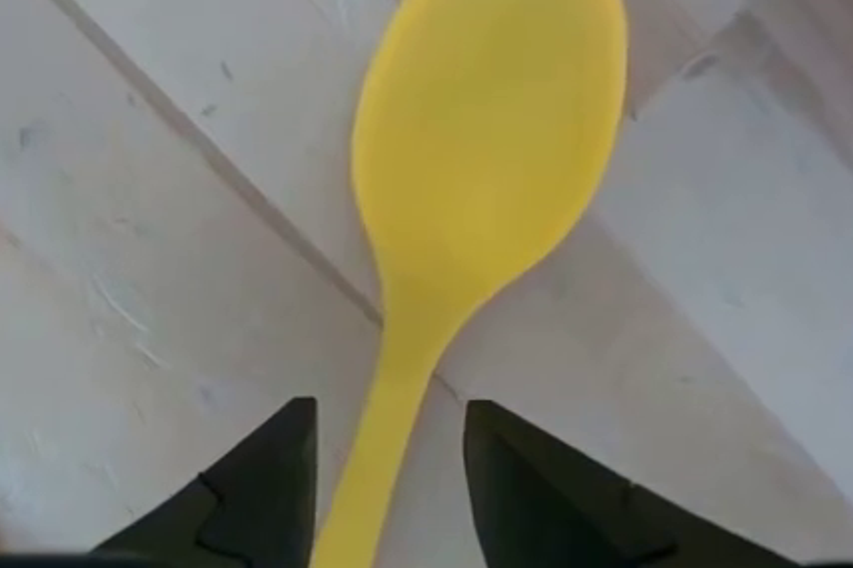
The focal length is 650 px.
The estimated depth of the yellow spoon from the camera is 109 mm.
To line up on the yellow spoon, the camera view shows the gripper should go up.
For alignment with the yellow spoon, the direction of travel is right.
